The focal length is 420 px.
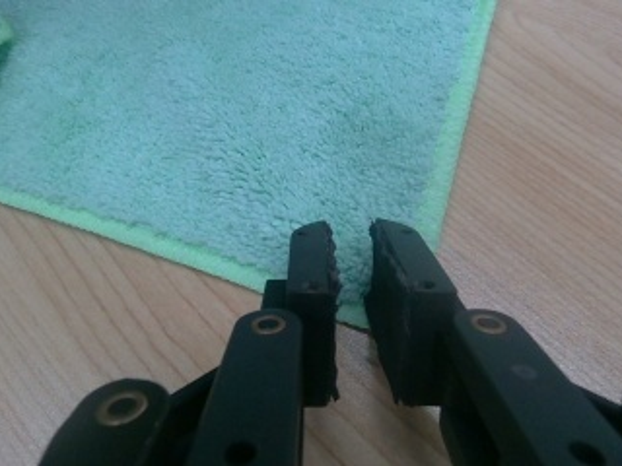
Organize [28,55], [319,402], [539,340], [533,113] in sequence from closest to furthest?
[319,402], [539,340], [533,113], [28,55]

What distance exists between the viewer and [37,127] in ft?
0.497

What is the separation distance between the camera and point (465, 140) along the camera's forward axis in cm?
12.9

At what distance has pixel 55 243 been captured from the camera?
5.26 inches

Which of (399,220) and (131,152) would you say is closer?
(399,220)

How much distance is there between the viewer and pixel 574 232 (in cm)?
11.2

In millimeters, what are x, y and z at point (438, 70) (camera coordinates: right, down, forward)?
(40, -51, 131)

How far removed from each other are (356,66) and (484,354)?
106 mm

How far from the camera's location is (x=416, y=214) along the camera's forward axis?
0.102 metres

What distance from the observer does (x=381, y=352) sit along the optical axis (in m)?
0.086

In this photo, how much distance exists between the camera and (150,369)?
0.112 meters

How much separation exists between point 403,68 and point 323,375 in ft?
0.332

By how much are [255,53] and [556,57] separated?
0.103 meters

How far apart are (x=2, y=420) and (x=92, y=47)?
5.42 inches

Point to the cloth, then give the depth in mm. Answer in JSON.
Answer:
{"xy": [224, 125], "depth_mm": 133}

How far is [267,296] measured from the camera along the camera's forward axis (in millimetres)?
84

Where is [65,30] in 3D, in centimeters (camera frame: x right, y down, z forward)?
(-10.3, -8.5, 17.7)

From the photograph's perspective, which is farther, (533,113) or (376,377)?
(533,113)
